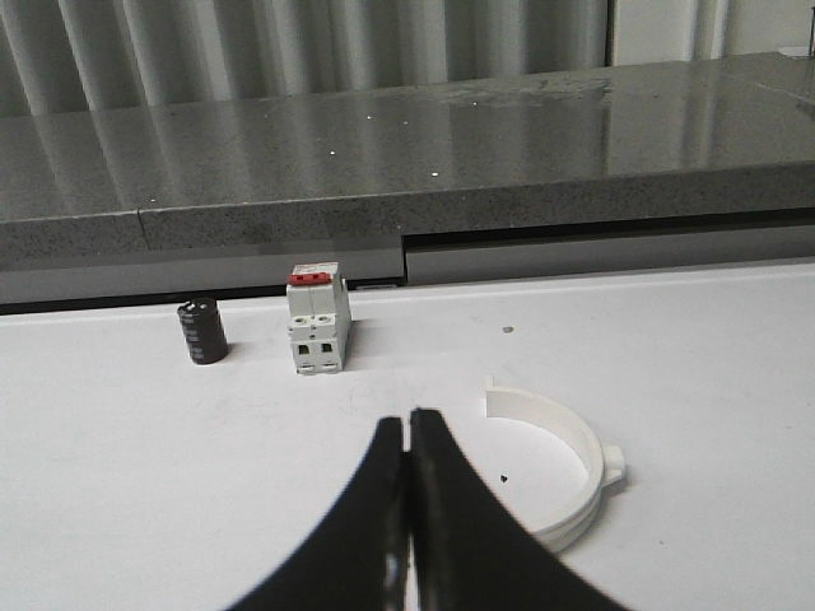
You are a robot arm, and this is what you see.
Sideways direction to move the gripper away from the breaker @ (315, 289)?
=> right
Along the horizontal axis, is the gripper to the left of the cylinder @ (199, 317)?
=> no
